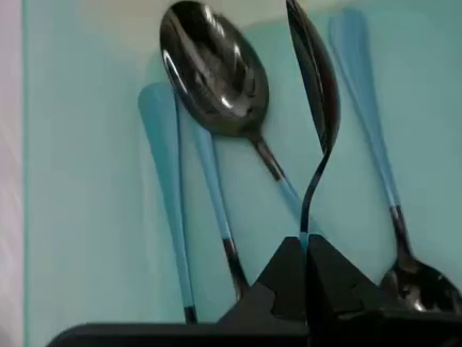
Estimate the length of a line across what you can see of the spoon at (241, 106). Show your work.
Actual span ≈ 3.3 cm
Edges: (205, 127), (267, 92)
Span in pixels = √((267 − 205)² + (127 − 92)²) = 71 px
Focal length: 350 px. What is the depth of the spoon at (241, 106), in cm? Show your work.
Depth = focal length × actual span / span in pixels = 350 × 3.3 / 71 = 16.3 cm
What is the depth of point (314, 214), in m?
0.156
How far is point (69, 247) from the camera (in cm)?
18.0
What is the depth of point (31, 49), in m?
0.211
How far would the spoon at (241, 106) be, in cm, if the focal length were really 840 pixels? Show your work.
Depth = focal length × actual span / span in pixels = 840 × 3.3 / 71 = 39.0 cm
